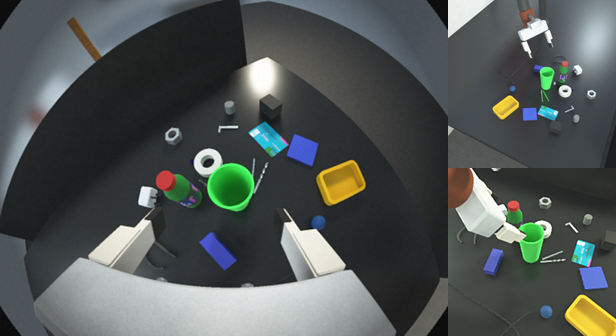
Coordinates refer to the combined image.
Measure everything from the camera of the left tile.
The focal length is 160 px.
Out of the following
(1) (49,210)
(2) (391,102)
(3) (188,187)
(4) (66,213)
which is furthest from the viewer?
(2) (391,102)

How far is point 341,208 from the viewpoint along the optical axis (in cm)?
28.1

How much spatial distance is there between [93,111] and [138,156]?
0.954 ft

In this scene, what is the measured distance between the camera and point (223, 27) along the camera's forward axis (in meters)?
0.456

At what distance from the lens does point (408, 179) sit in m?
0.841

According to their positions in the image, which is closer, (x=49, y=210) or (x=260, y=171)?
(x=260, y=171)

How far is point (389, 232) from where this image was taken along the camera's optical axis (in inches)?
8.88

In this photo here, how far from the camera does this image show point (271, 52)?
171.7 cm

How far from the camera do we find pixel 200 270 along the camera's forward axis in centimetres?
28.7

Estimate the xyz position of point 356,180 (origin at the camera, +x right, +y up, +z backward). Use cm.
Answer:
(30.6, -3.0, -29.3)

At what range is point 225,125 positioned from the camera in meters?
0.408

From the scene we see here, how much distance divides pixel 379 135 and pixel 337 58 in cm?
137.1

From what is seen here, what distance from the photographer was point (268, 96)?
0.378 metres

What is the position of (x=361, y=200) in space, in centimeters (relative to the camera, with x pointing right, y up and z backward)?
(31.3, -7.3, -27.7)

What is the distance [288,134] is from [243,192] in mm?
179

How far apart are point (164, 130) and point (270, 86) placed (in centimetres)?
33.8

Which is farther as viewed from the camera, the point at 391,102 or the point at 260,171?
the point at 391,102
